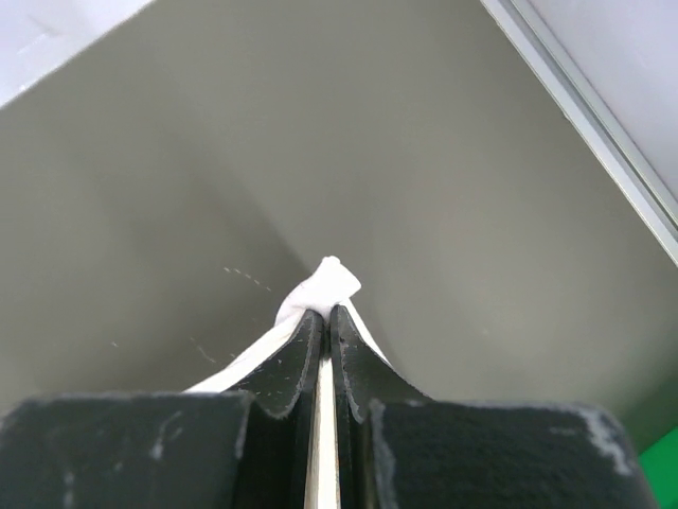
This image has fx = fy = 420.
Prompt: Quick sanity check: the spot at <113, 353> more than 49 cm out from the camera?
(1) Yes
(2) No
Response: 2

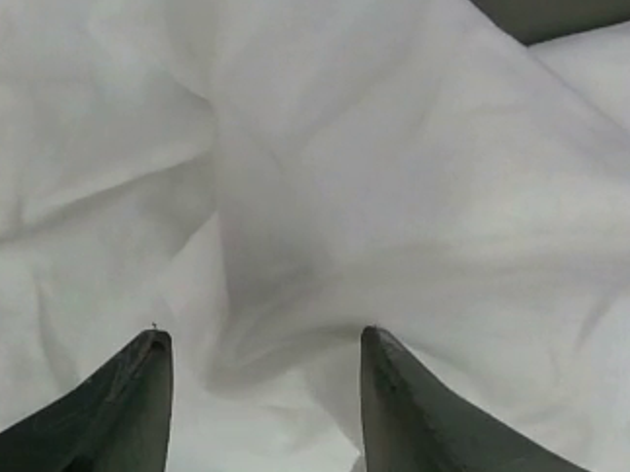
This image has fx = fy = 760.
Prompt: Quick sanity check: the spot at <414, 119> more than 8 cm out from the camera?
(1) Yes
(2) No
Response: 1

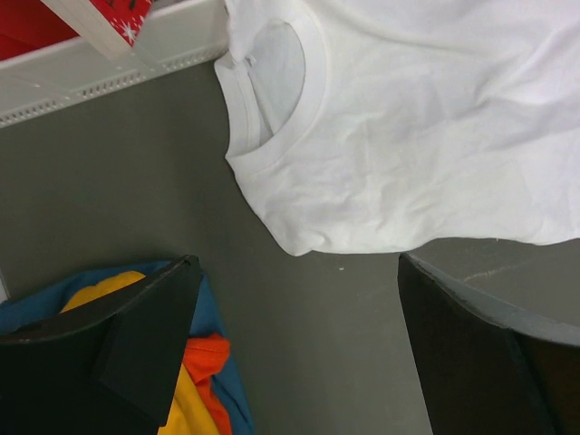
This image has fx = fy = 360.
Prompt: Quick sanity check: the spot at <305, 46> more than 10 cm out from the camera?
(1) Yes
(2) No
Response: 1

